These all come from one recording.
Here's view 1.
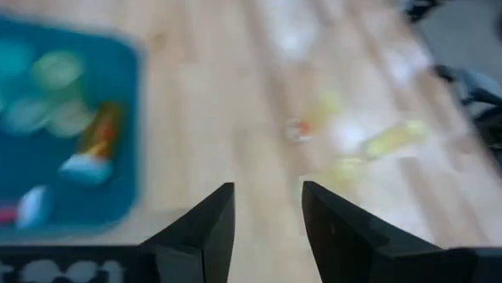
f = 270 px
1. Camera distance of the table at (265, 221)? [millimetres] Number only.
236
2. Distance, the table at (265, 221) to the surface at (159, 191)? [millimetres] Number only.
92
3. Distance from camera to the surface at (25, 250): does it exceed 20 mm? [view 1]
Yes.
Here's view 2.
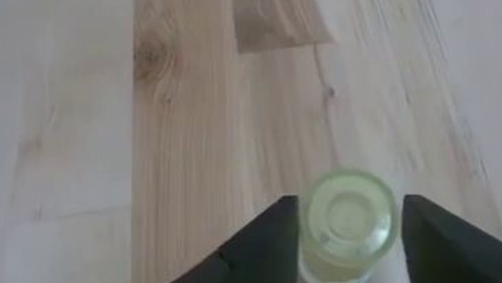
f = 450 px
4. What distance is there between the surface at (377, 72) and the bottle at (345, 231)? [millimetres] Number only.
98
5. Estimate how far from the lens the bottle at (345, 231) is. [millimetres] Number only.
99
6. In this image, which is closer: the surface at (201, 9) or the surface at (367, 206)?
surface at (367, 206)
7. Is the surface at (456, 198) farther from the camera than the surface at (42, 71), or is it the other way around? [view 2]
surface at (42, 71)
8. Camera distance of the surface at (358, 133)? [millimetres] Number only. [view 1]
342
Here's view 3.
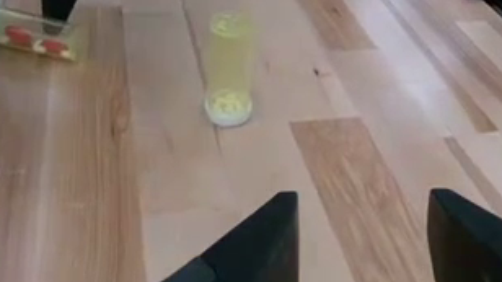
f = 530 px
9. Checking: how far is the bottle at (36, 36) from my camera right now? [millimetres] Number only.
341
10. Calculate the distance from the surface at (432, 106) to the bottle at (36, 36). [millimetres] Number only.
253
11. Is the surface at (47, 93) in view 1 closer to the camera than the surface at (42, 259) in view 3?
Yes.
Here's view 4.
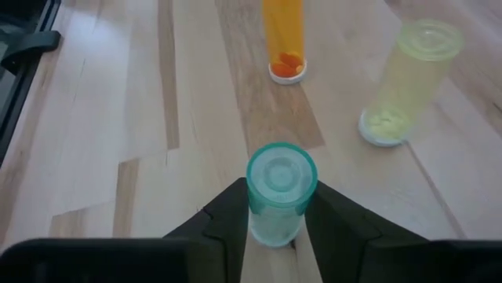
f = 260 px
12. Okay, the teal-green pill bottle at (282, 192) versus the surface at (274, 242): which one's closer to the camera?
teal-green pill bottle at (282, 192)
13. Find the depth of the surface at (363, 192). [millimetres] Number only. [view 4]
134
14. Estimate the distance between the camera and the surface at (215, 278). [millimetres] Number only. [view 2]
67
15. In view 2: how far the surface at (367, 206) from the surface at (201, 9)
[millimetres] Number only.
132
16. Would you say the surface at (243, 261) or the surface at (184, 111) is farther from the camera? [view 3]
surface at (184, 111)
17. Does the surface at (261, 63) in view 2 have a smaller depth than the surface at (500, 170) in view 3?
Yes.
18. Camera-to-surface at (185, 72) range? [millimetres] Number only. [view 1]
277
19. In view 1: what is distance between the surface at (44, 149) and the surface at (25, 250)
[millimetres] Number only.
194
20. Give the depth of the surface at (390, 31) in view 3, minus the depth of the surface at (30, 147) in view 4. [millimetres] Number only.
210
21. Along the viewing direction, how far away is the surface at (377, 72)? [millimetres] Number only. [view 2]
178
